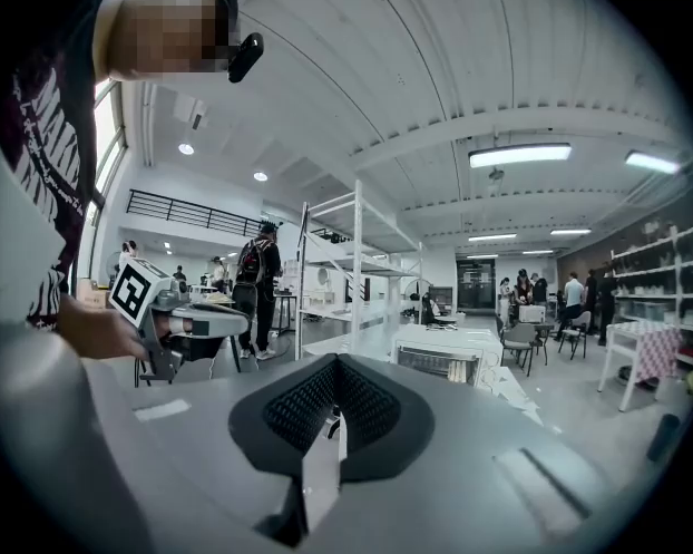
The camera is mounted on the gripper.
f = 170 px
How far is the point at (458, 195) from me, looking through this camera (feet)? 8.5ft or so.
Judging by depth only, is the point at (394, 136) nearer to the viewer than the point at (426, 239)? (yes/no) Yes
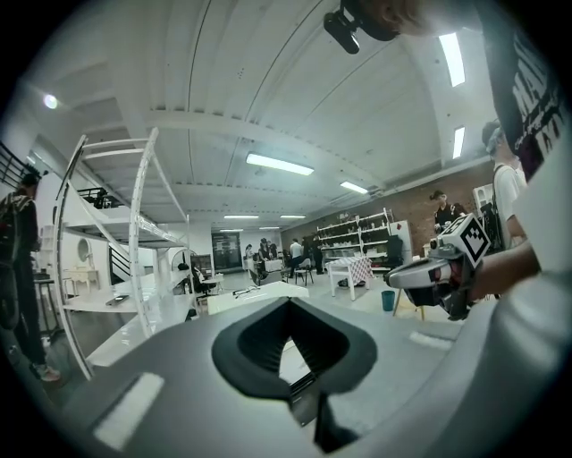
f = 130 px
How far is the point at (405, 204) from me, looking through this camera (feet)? 11.0ft or so.
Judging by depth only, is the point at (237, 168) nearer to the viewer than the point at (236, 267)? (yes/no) Yes
